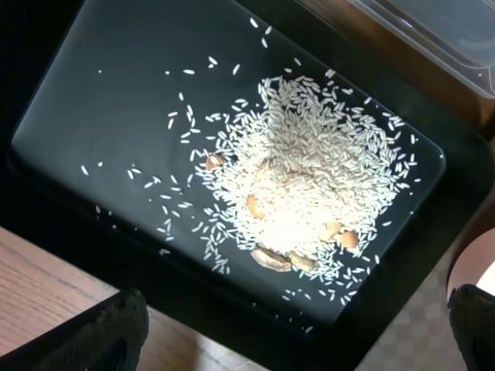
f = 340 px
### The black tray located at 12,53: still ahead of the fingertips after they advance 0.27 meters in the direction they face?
no

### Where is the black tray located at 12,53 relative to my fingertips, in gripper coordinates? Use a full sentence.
Shift 0.153 meters to the left, 0.058 meters up and 0.121 meters forward.

